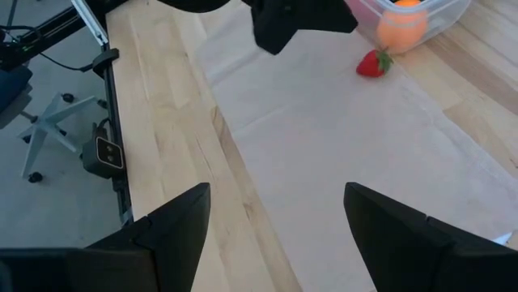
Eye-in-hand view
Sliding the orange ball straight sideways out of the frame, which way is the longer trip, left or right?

Left.

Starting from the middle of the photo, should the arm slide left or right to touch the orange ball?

Right.

